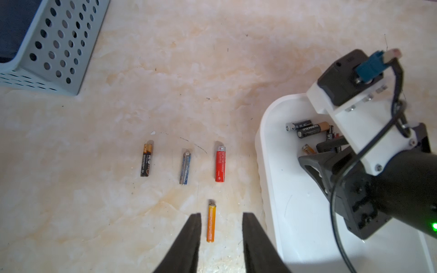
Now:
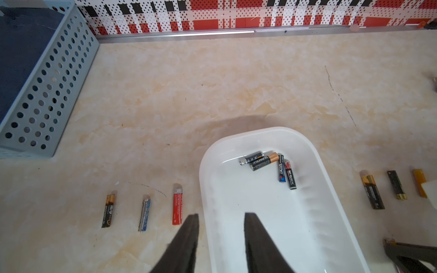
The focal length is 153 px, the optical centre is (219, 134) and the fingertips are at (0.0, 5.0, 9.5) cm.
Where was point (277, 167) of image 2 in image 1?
[326, 137]
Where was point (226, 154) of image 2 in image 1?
[278, 117]
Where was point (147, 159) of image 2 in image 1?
[185, 111]
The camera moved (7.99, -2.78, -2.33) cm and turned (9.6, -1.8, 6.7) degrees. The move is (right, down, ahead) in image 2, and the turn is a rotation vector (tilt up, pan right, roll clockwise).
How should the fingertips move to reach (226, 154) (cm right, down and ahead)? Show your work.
In image 1: (278, 117)
Lens distortion: small
Corrected for the turn = (278, 117) rotated by (-9.6, 1.8, -6.7) degrees = (282, 136)
Shift in x = 282 − 226 = 56 px
Pixels from centre = 282 − 219 = 63 px
Depth = (focal length × move right − pixels from centre × move ahead) ÷ shift = (153 × 7.99 − 63 × (-2.33)) ÷ 56 = (1222.47 − (-146.79)) ÷ 56 = 1369.26 ÷ 56 = 24.5 cm
Right of the camera ≈ 1.1 cm
Down from the camera ≈ 3.0 cm
Offset = (right, down, depth) − fingertips = (1.1, 3.0, 24.5) − (0.0, 5.0, 9.5) = (1.1, -2.0, 15.0) cm
Between the fingers? no
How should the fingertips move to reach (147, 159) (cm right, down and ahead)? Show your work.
In image 1: (185, 111)
Lens distortion: small
Corrected for the turn = (185, 111) rotated by (-9.6, 1.8, -6.7) degrees = (189, 141)
Shift in x = 189 − 147 = 42 px
Pixels from centre = 189 − 219 = -30 px
Depth = (focal length × move right − pixels from centre × move ahead) ÷ shift = (153 × 7.99 − (-30) × (-2.33)) ÷ 42 = (1222.47 − 69.9) ÷ 42 = 1152.57 ÷ 42 = 27.4 cm
Right of the camera ≈ -13.0 cm
Down from the camera ≈ 4.1 cm
Offset = (right, down, depth) − fingertips = (-13.0, 4.1, 27.4) − (0.0, 5.0, 9.5) = (-13.0, -0.9, 17.9) cm
Between the fingers? no
